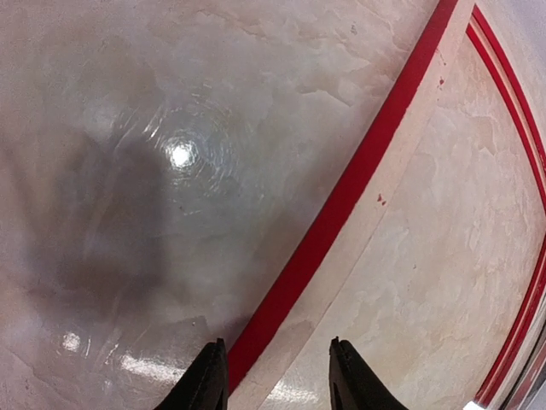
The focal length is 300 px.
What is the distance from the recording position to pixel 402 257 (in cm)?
15.3

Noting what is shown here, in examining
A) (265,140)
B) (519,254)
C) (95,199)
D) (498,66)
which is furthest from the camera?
(519,254)

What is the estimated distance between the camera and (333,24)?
0.124 metres

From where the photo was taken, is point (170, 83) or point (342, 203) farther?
point (342, 203)

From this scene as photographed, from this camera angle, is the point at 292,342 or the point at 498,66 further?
the point at 498,66

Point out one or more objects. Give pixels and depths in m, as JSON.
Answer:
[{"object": "red rail", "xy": [341, 205], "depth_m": 0.121}]

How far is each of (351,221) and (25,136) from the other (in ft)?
0.418

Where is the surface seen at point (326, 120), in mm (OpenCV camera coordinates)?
(23, -37, 126)

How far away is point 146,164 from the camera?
99 mm

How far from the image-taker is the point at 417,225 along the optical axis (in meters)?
0.156

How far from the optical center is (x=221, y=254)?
0.114 m

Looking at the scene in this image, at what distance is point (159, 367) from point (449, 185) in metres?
0.185

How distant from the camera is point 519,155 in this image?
21.6 centimetres

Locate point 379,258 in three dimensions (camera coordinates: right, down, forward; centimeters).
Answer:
(5.4, 2.7, 14.6)

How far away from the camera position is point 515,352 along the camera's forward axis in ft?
0.843

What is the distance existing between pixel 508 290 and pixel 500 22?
268mm

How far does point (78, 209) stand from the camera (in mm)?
91

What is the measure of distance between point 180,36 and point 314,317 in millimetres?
120
